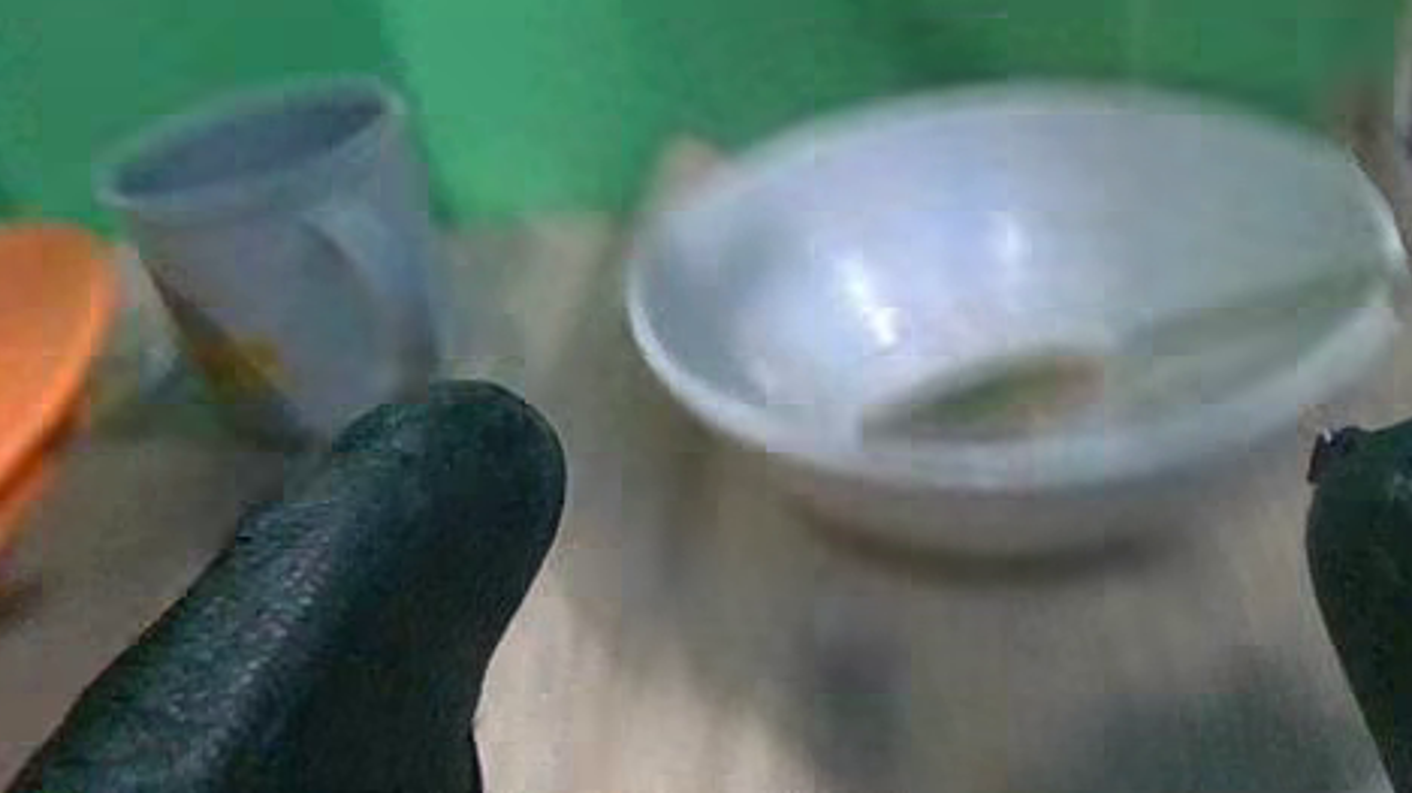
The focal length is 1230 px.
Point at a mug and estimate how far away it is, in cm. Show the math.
Position in the image: (276, 206)
Edges: (172, 321), (425, 185)
Span in the image = √((425 - 172)² + (321 - 185)²) = 287 px
Real span ≈ 7.5 cm
Depth = focal length × real span / span in the image = 1230 × 7.5 / 287 = 32.1 cm
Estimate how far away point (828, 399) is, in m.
0.297
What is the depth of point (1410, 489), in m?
0.086
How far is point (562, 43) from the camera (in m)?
0.403
